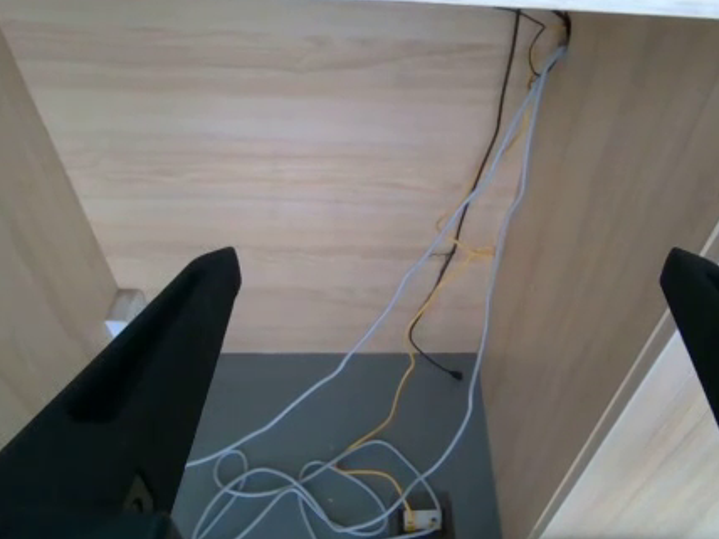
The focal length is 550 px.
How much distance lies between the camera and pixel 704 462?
589 mm

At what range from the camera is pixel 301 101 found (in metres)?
0.85

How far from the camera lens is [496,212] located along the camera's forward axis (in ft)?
3.12

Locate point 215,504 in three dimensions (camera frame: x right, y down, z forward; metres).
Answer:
(-0.253, 0.424, 1.050)

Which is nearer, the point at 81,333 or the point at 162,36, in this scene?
the point at 162,36

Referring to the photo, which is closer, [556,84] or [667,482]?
[667,482]

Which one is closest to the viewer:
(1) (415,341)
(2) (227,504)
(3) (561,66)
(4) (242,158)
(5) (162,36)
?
(3) (561,66)

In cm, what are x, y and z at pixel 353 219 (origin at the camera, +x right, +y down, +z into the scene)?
(-0.6, -8.3, 98.9)

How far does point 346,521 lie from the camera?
1013mm

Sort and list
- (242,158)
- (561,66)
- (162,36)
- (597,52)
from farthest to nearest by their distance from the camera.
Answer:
(242,158), (162,36), (561,66), (597,52)

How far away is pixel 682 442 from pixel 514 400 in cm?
36.3

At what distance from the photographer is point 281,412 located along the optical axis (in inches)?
45.32

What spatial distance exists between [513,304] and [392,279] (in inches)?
9.64

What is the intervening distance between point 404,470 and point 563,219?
1.935 feet

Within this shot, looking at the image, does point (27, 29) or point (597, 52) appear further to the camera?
point (27, 29)

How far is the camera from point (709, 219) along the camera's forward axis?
39.7 centimetres

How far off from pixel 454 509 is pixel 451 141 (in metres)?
0.65

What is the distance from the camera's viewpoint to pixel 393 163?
2.984 ft

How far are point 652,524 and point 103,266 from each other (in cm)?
96.6

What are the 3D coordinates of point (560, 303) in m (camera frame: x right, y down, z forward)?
(0.259, 0.044, 0.715)

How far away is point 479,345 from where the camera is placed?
3.900 feet

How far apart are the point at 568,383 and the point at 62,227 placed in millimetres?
786

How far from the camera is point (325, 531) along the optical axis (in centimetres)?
100.6
